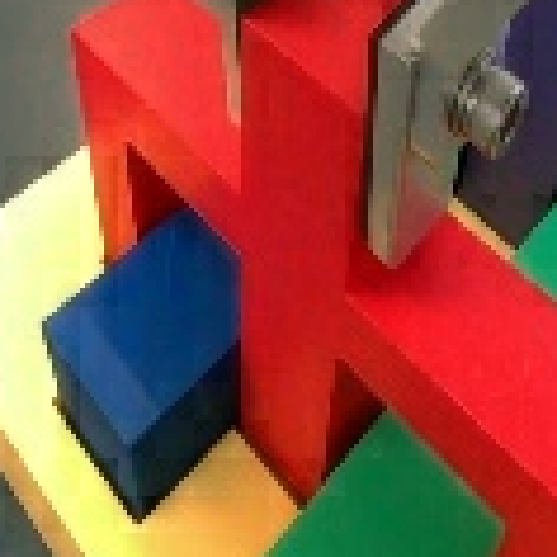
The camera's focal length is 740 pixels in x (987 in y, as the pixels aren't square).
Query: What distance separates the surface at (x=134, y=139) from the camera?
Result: 183 millimetres.
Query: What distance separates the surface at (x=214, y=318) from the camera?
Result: 190 millimetres.
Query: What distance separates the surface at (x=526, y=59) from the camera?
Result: 213 millimetres.
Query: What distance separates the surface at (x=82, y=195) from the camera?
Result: 246 millimetres.
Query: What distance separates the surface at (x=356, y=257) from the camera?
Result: 137 millimetres.
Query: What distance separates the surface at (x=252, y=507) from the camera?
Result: 194 millimetres.
